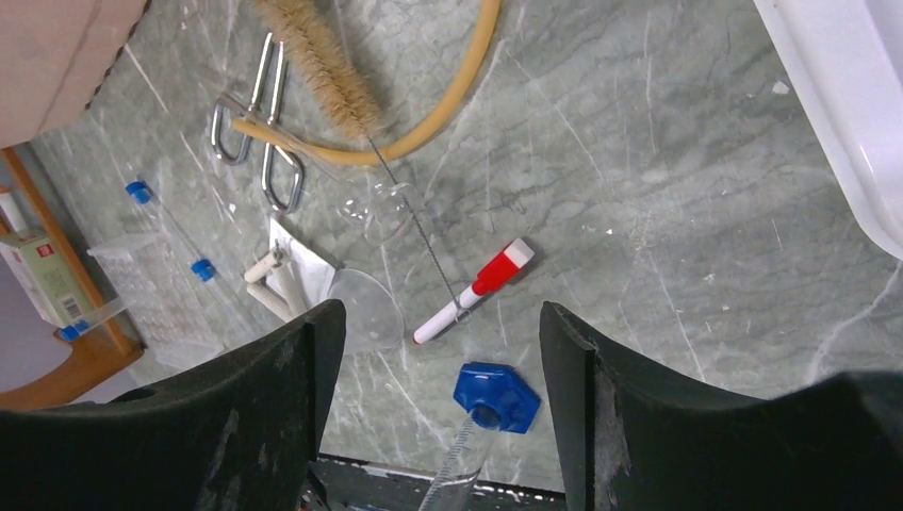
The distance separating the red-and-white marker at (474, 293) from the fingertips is 9.6 cm.
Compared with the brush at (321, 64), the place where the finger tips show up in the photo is lower.
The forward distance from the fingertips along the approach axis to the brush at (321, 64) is 12.1 cm.
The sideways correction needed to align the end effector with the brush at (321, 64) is 5.9 cm left.
